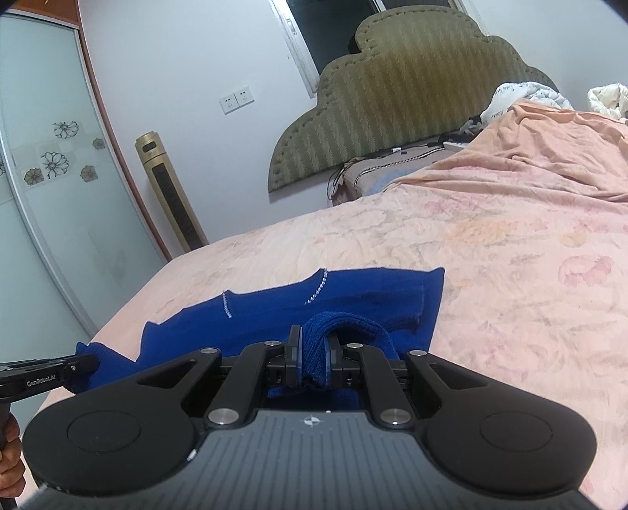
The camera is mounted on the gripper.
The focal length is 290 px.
* **depth of the spot at pixel 306,286:** 0.44 m
* **the spot at pixel 417,68 depth value:** 1.22 m
* **nearest to cam (the spot at pixel 237,193|the spot at pixel 355,178):** the spot at pixel 355,178
* **closest between the spot at pixel 395,78 and the spot at pixel 526,122:** the spot at pixel 526,122
